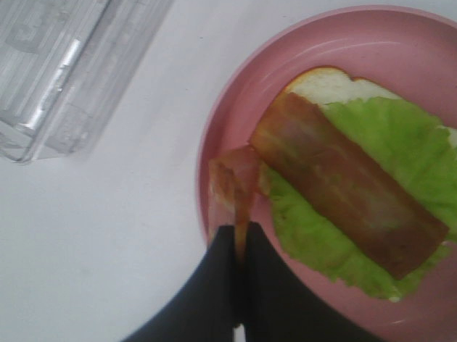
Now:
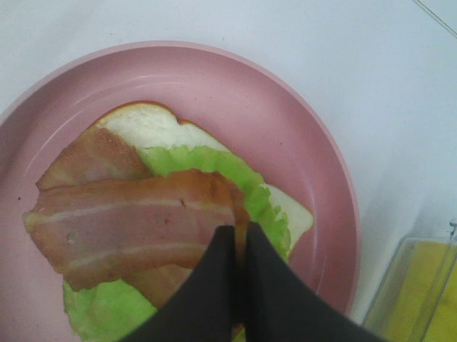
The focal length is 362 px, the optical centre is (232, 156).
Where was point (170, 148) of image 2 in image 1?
[346, 102]
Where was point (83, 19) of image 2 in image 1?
[262, 9]
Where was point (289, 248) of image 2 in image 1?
out of view
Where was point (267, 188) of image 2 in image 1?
[445, 129]
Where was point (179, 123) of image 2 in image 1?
[352, 80]
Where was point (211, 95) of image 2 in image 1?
[379, 50]
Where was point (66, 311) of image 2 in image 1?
[276, 236]
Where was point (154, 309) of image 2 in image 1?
[345, 236]
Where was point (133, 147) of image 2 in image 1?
[316, 104]
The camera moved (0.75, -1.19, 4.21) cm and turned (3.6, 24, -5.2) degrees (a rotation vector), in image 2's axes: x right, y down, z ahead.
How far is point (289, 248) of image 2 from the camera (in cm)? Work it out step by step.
In image 1: out of view, so can't triangulate
Estimated depth ≈ 21.0 cm
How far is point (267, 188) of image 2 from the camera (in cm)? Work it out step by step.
In image 1: (445, 129)
Lens distortion: small
Corrected for the turn = (445, 129) rotated by (-3.6, -24, 5.2) degrees = (273, 165)
Parallax in y = 165 − 188 = -23 px
Pixels from centre = 165 − 156 = 9 px
Depth = (focal length × move down − pixels from centre × move ahead) ÷ parallax = (362 × (-1.19) − 9 × 4.21) ÷ (-23) = (-430.78 − 37.89) ÷ (-23) = -468.67 ÷ (-23) = 20.4 cm
